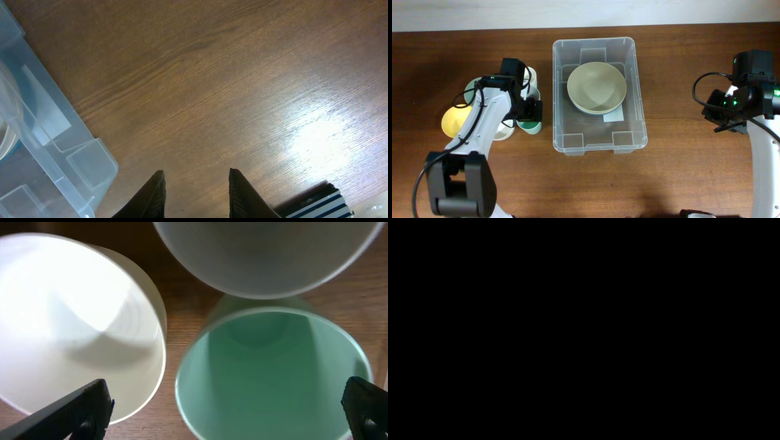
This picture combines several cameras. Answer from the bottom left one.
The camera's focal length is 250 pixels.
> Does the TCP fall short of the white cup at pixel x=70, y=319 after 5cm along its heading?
yes
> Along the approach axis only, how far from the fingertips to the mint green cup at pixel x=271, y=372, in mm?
55mm
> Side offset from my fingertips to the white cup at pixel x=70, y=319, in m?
0.117m left
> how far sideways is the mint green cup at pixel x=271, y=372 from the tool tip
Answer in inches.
1.1in right
